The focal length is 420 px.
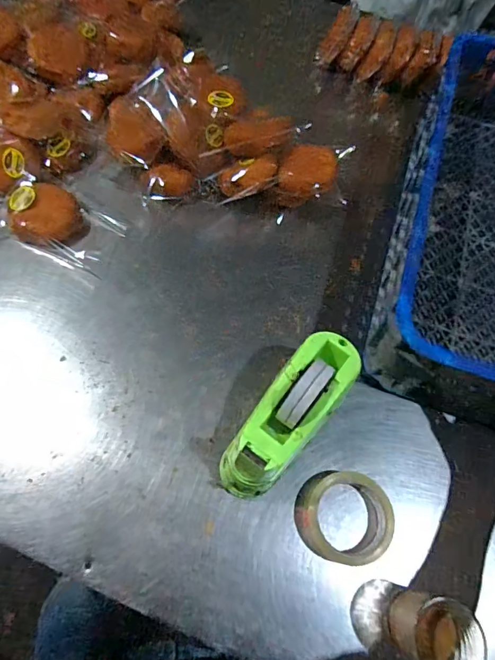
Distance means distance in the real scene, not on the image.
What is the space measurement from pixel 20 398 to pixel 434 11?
120.8 centimetres

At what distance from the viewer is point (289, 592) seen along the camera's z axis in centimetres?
46.5

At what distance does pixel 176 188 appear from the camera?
0.660 metres

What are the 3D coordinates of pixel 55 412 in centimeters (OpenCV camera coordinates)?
(-24.3, 10.5, 53.4)

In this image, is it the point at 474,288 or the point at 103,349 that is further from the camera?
the point at 474,288

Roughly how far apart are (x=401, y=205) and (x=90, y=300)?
48.7cm

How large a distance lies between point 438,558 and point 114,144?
2.346 feet

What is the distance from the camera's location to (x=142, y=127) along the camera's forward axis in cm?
64.3

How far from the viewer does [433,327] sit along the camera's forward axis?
63.2 cm

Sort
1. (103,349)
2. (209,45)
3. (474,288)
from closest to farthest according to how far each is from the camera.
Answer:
(103,349) < (474,288) < (209,45)

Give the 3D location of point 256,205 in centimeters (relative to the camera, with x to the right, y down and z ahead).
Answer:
(1.4, -19.4, 65.7)

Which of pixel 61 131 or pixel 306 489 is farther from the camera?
pixel 61 131

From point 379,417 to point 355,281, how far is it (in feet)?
0.678

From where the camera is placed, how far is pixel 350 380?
46.1 centimetres

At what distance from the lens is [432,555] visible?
490 mm

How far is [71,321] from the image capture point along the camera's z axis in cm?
59.0

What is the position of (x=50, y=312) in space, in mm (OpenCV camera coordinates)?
(-276, -25, 591)

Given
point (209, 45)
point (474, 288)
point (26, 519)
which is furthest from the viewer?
point (209, 45)

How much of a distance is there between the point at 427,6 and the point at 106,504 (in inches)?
49.13

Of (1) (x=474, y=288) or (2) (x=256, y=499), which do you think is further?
(1) (x=474, y=288)

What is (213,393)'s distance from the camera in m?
0.554

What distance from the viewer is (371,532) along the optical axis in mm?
488

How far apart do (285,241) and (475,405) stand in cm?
35.5
